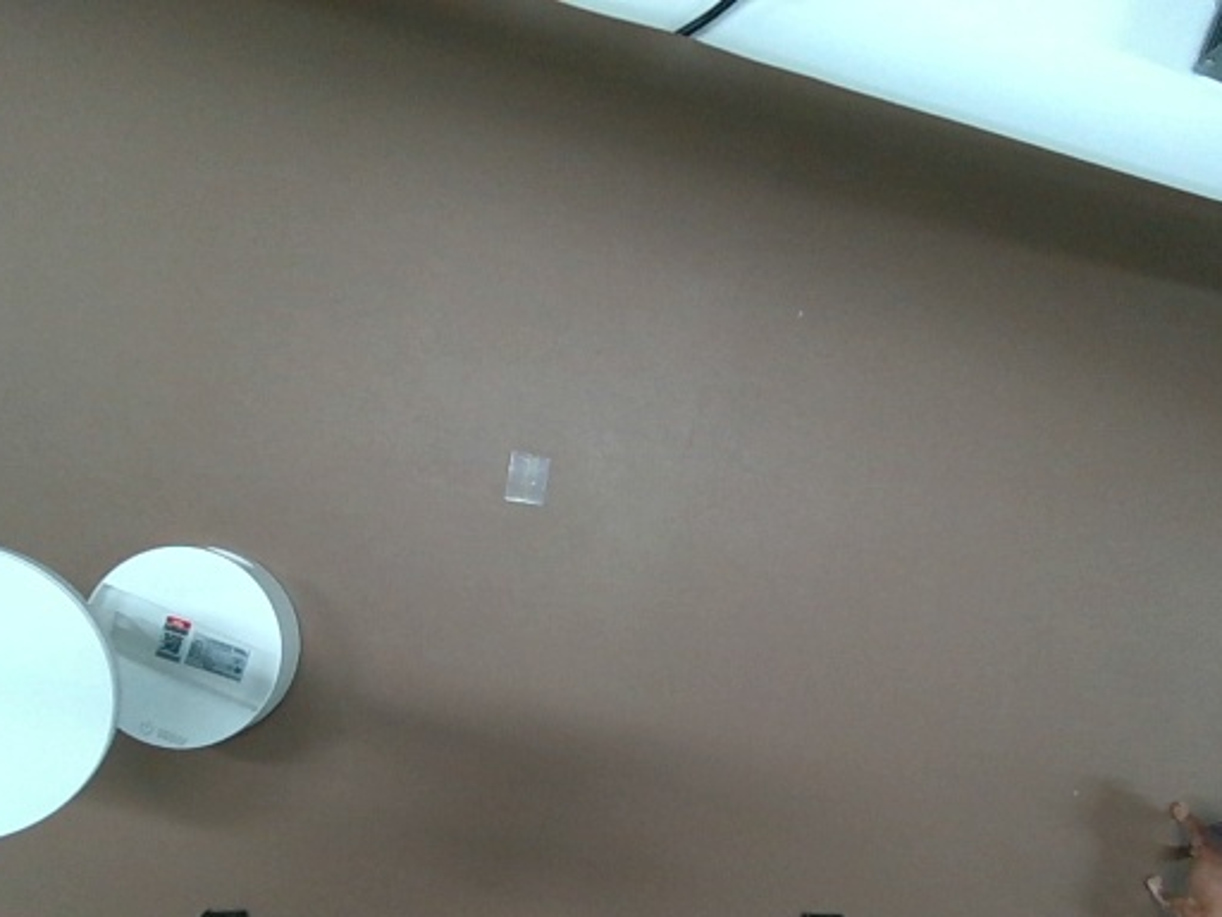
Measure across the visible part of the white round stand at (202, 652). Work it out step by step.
Physical size ~ 11.3 cm
Opposite edges: (178, 547), (223, 740)
Size in the image = sqrt((223 - 178)**2 + (740 - 547)**2) = 198 px
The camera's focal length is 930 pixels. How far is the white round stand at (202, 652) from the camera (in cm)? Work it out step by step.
Distance = focal length * physical size / size in the image = 930 * 11.3 / 198 = 53.1 cm
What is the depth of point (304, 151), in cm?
55.3
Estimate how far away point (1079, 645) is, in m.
0.576
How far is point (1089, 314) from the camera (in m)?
0.569
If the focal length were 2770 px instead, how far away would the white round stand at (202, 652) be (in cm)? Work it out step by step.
Distance = focal length * physical size / size in the image = 2770 * 11.3 / 198 = 158.1 cm
